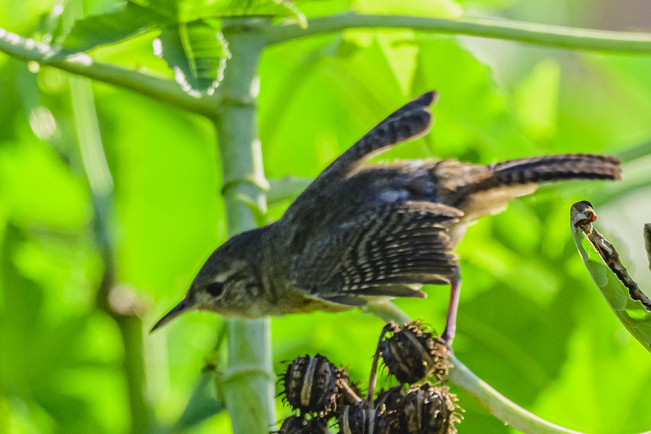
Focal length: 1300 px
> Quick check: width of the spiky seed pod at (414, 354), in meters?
0.016 meters.
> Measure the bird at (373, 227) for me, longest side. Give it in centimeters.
13.3 centimeters.
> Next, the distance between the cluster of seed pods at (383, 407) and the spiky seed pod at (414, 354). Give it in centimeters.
1.6 centimeters.
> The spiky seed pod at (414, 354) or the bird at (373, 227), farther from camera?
The bird.
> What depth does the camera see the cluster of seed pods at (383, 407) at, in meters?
0.269 meters.
